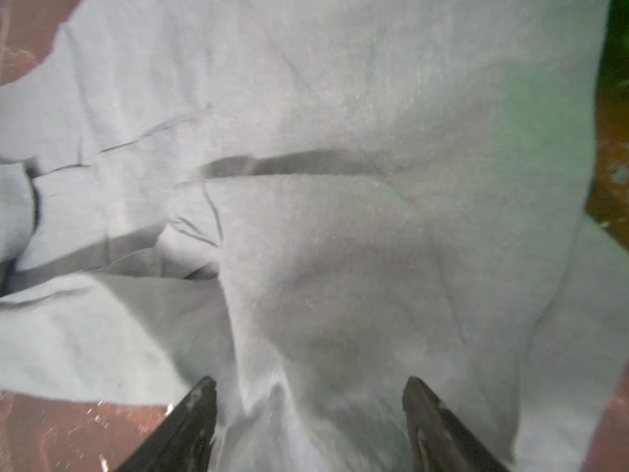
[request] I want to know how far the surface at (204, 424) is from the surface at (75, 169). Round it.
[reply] 22 cm
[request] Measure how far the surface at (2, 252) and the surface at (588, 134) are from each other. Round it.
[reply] 38 cm
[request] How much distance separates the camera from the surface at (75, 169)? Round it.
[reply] 20 cm
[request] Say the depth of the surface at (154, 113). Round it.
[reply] 17 cm
